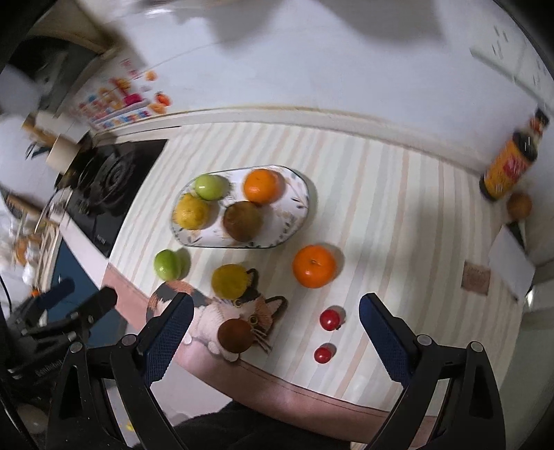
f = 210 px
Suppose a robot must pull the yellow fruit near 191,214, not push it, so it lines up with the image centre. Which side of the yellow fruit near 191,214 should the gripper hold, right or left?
Right.
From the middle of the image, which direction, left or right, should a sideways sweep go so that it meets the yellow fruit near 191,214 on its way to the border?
Left.
